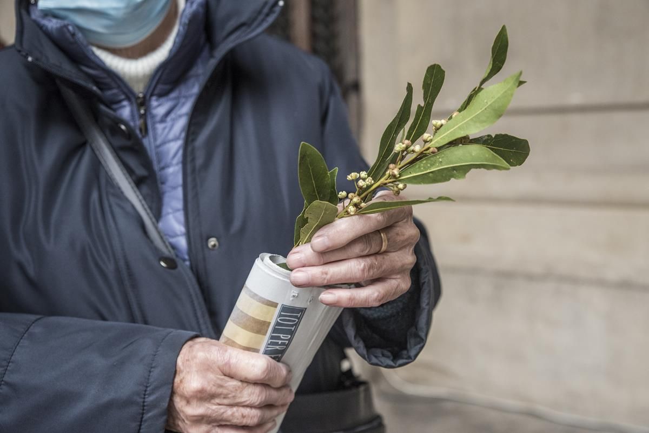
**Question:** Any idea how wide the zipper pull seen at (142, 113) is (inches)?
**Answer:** Roughly 0.3 inches.

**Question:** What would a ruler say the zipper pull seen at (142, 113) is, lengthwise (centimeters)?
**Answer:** Roughly 4.1 centimeters.

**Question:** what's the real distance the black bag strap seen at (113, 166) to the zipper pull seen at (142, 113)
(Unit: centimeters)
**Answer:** Roughly 6.1 centimeters.

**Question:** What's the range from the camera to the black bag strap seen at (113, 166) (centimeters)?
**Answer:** Roughly 88.9 centimeters.

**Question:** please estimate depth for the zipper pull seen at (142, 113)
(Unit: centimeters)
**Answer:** Roughly 91.3 centimeters.

